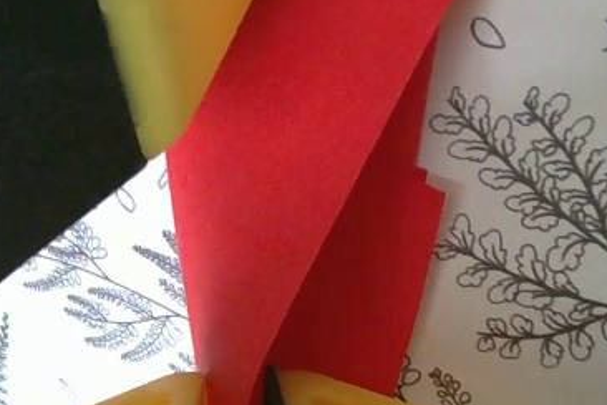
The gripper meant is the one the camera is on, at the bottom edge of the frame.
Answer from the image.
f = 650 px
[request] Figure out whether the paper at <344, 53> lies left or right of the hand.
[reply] Looks like right.
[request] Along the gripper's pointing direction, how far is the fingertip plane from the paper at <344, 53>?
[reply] Roughly 0.4 inches.
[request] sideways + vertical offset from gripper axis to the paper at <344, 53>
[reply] Shift 0.5 inches to the right and 1.9 inches up.
